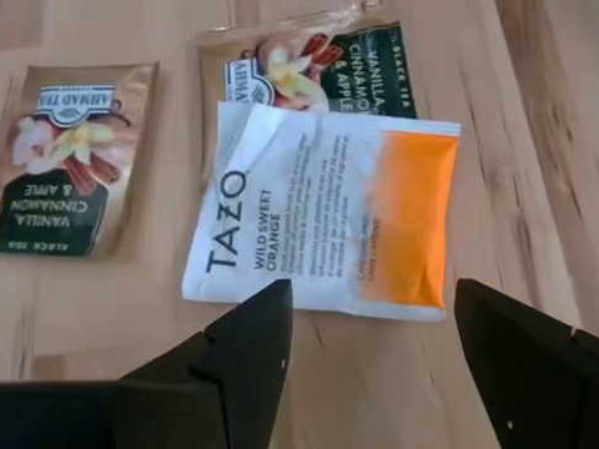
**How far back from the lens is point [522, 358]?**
70 millimetres

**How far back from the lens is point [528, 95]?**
128 millimetres

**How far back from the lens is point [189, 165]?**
150 millimetres

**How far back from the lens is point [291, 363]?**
125 millimetres

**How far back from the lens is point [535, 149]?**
123 millimetres

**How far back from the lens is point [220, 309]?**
134 millimetres

